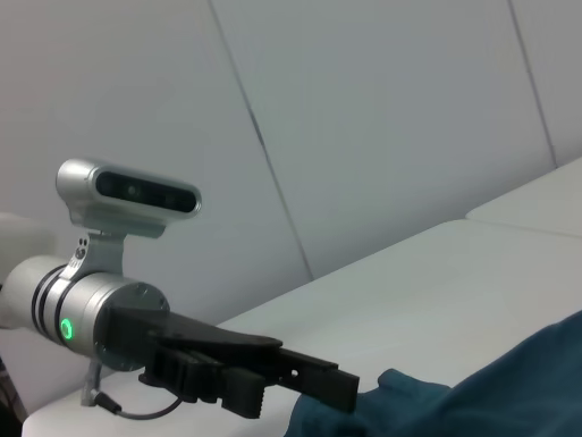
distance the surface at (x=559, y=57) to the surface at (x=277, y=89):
41.7 cm.
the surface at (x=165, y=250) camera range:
88.0 cm.
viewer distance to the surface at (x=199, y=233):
89.0 cm.
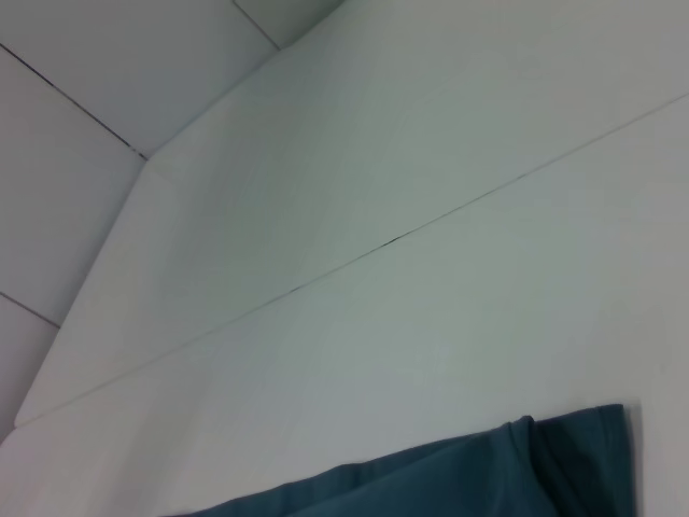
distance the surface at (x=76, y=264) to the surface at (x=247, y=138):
41.2 cm.
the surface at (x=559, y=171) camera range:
43.8 cm.
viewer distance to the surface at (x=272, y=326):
58.0 cm.
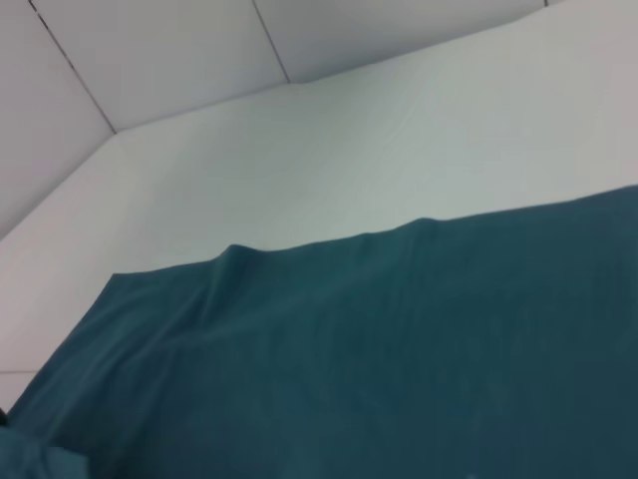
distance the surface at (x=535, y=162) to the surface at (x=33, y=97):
85.3 cm.
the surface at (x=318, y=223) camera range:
59.9 cm.
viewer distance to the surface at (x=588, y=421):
30.9 cm.
